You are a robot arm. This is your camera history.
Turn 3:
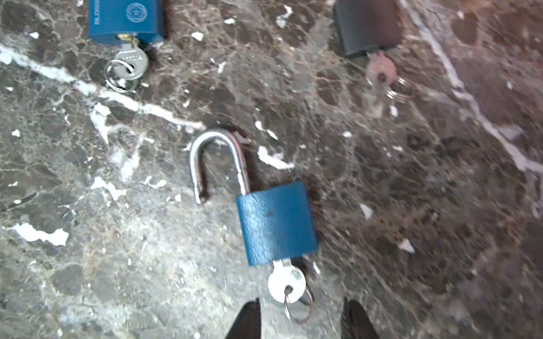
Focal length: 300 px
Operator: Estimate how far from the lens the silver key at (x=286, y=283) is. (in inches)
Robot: 6.2 in.
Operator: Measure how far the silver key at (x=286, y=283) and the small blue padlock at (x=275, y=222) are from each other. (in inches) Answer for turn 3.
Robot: 1.2 in.
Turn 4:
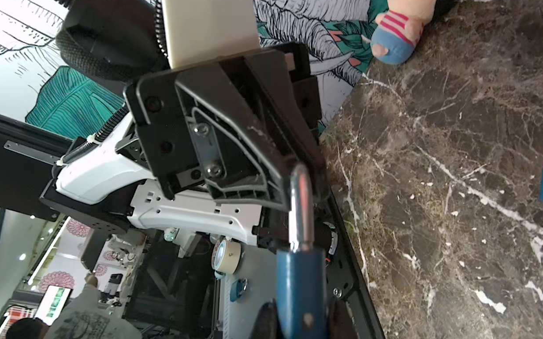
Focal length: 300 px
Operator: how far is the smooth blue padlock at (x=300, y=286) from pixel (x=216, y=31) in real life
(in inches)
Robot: 4.8 in.
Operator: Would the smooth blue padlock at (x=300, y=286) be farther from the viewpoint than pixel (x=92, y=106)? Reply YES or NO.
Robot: NO.
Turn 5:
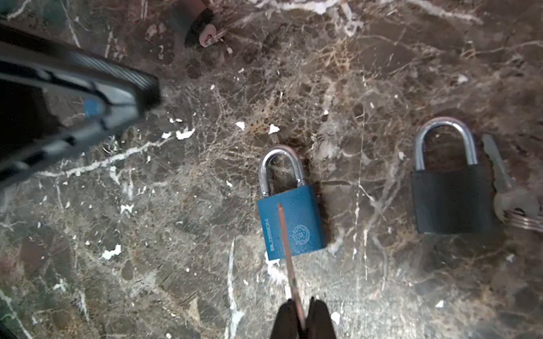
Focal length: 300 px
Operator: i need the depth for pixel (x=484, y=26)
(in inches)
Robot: 5.0 in.
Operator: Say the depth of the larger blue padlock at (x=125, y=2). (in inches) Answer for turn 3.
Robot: 6.3 in.
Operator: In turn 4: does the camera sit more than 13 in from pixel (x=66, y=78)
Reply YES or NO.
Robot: YES.
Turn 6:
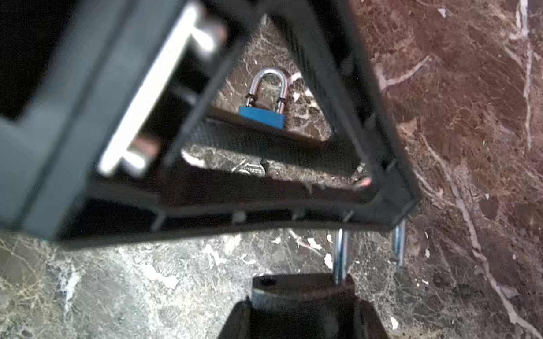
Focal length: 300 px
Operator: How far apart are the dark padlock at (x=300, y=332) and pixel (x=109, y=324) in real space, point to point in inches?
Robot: 8.5 in.
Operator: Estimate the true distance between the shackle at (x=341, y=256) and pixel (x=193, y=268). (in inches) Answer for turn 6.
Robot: 6.8 in.
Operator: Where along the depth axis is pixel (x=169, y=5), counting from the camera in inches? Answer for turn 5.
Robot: 10.3 in.
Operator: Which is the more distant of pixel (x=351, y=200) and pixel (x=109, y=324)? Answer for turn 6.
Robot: Pixel (x=109, y=324).
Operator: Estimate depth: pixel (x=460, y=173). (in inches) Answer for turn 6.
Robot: 8.9 in.
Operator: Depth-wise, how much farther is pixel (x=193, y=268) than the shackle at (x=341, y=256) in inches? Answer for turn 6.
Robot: 5.7 in.
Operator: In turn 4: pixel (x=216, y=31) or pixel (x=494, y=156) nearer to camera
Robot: Pixel (x=216, y=31).
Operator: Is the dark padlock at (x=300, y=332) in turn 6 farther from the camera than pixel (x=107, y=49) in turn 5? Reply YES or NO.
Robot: NO.
